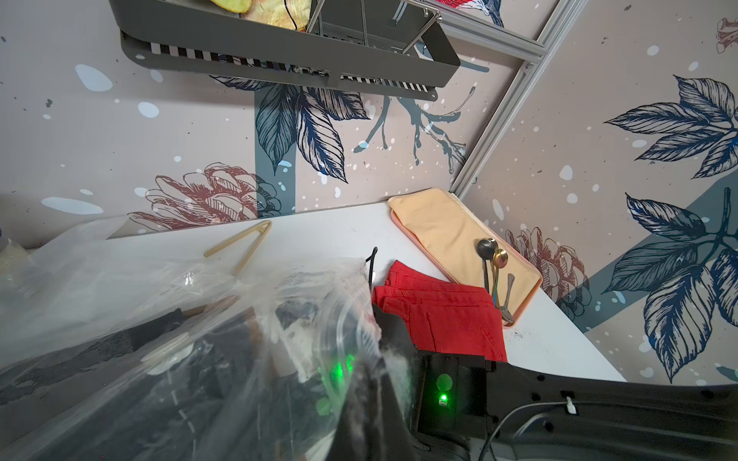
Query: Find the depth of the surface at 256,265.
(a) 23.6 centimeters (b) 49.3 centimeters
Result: b
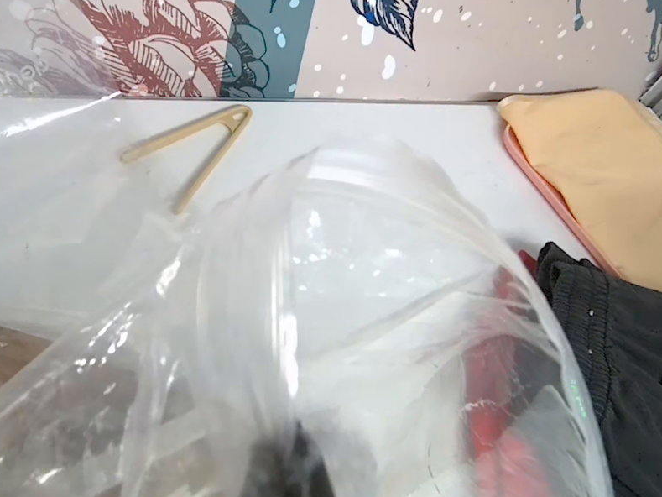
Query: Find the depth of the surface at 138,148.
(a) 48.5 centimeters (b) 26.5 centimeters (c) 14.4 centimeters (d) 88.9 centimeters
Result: a
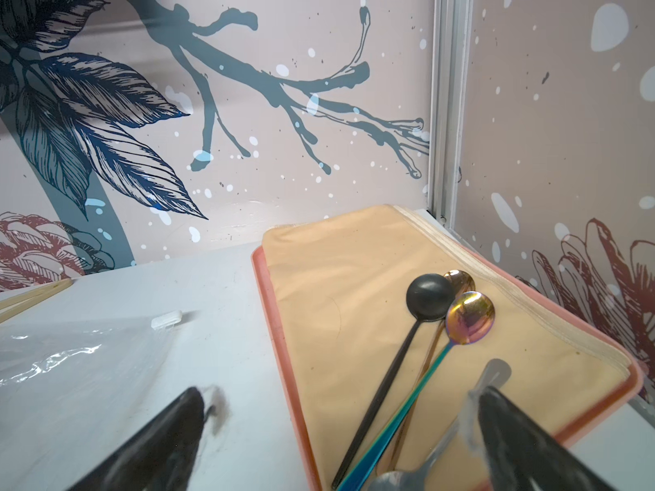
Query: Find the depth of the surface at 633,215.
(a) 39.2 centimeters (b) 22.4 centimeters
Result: b
